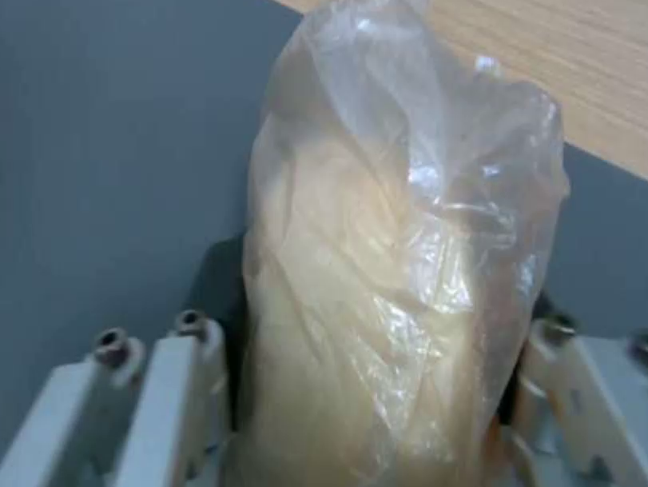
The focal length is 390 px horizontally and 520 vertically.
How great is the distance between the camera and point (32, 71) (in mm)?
162

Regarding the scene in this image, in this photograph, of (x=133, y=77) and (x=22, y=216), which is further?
(x=133, y=77)

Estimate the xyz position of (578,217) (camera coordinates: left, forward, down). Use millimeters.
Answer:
(-100, 153, -8)

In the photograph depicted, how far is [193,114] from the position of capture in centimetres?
15.9

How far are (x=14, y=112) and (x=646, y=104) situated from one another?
286 millimetres

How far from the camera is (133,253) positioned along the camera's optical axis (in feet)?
0.413

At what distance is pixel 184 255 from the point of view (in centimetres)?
12.8

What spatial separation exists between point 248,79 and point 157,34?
0.164 feet

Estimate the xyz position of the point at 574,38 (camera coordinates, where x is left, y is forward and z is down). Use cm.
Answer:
(-14.3, 22.1, -8.7)

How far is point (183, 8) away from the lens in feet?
0.639

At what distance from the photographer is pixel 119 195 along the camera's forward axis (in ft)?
0.448

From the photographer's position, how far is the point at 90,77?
164 millimetres

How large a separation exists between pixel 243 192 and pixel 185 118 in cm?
3.9

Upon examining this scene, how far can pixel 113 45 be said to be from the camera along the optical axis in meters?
0.176

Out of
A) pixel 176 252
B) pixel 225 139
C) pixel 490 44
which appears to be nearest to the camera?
pixel 176 252

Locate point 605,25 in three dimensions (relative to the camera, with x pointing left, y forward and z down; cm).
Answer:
(-16.7, 23.1, -9.7)

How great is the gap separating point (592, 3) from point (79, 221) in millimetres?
296

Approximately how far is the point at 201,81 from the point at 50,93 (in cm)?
6.0

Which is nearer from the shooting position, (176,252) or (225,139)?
(176,252)

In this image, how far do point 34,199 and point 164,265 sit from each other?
51 mm

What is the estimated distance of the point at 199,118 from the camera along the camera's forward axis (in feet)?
0.520

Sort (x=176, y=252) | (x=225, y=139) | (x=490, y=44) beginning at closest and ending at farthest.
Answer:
1. (x=176, y=252)
2. (x=225, y=139)
3. (x=490, y=44)
